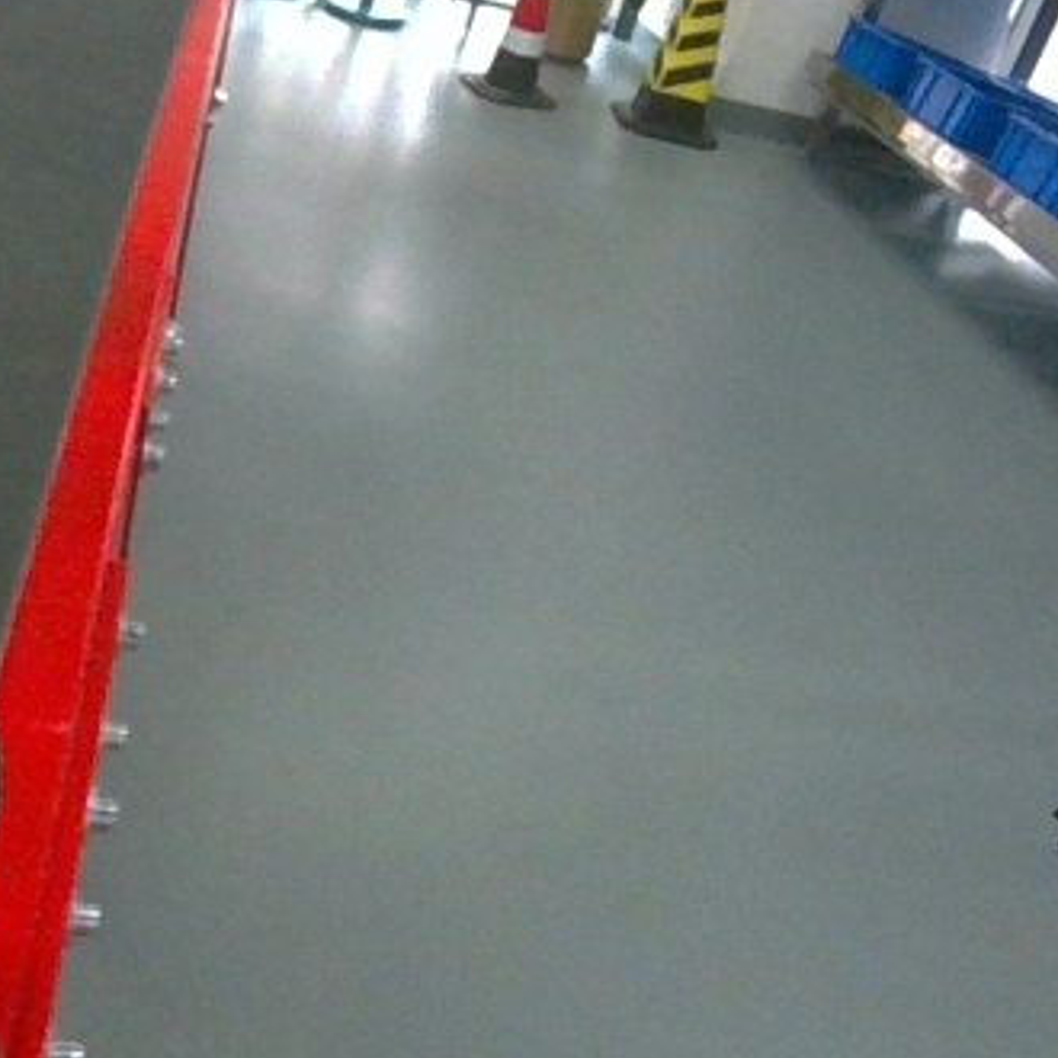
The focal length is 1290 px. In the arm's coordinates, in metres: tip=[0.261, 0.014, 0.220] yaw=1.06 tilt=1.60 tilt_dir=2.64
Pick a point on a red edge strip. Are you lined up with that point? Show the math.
Red edge strip: pixel (52, 687)
Where the gripper would land, going straight down: below the picture
Offset right in the picture ≈ -0.072 m
Offset up in the picture ≈ 0.263 m
Picture right, in the arm's axes = (cos(yaw), sin(yaw)) = (cos(1.06), sin(1.06)) = (0.489, 0.872)
Picture up, in the arm's axes = (-sin(yaw), cos(yaw)) = (-0.872, 0.489)
Move = offset right × picture right + offset up × picture up = -0.072 × (0.489, 0.872) + 0.263 × (-0.872, 0.489) = (-0.265, 0.066) m
New position = tip + move = (0.261, 0.014) + (-0.265, 0.066) = (-0.004, 0.080) m
Distance to move = √((-0.265)² + 0.066²) = 0.273 m
Lined up (within 0.02 m)? 0.273 ≥ 0.02, so no
